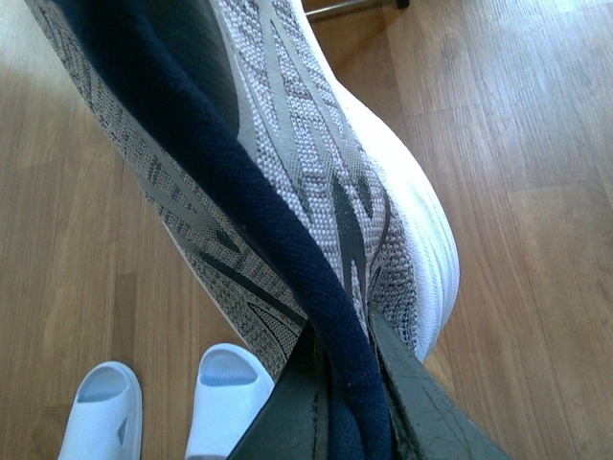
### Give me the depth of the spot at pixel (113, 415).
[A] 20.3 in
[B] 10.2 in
A

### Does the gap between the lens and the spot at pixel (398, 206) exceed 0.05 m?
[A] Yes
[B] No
A

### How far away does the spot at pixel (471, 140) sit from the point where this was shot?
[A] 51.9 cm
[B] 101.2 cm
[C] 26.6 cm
A

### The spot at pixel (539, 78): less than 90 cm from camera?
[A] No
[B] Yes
B

